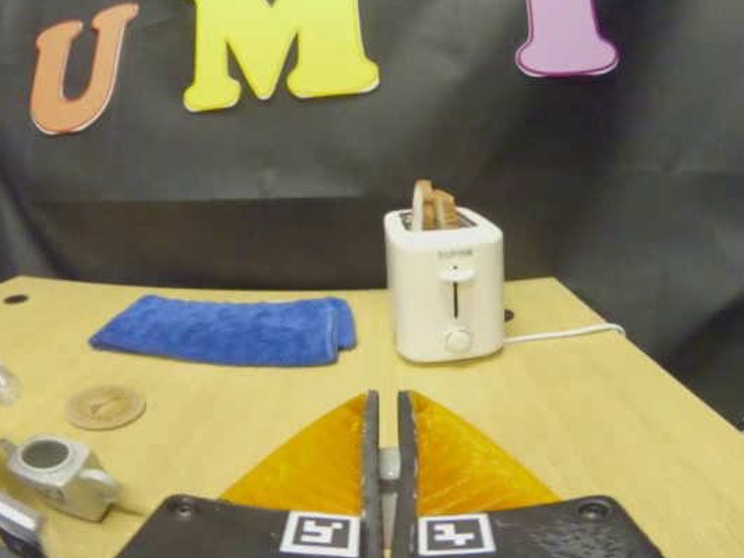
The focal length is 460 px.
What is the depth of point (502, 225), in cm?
68.4
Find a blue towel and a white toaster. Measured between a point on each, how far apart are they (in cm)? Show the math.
Blue towel: at (197, 331), depth ~ 57.6 cm
White toaster: at (443, 261), depth ~ 45.2 cm
Gap in the image plane ~ 33.6 cm
Depth gap = 57.6 - 45.2 = 12.4 cm
Total distance = sqrt(gap in the image plane**2 + depth gap**2) = sqrt(33.6**2 + 12.4**2) = 35.8 cm
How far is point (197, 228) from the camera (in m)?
0.760
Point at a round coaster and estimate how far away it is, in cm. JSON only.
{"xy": [109, 405], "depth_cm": 38.5}
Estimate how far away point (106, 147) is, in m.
0.760
